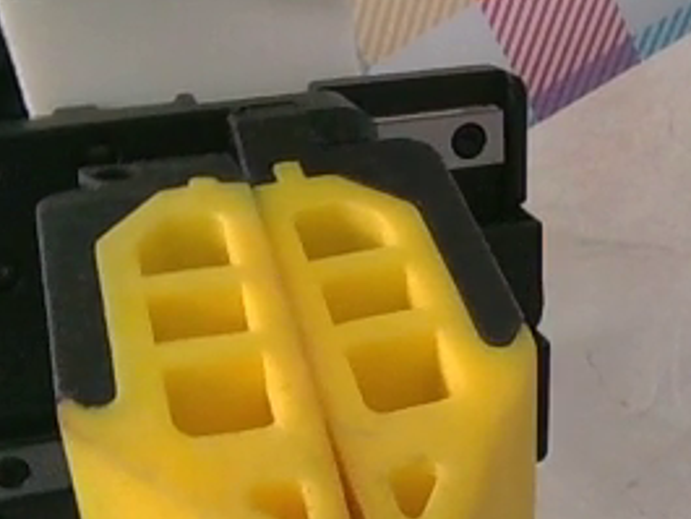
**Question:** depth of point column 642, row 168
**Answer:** Roughly 62.3 cm.

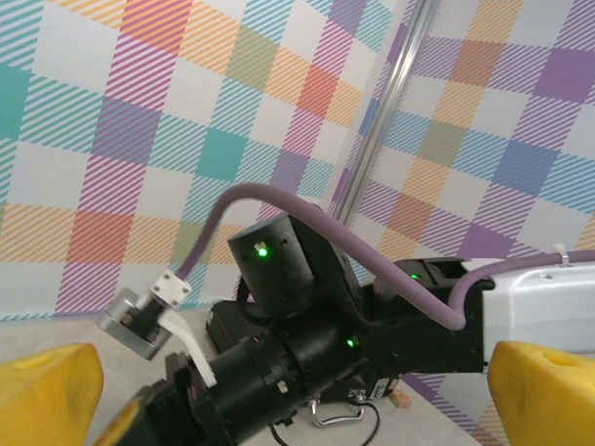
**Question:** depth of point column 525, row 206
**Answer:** Roughly 72.4 cm.

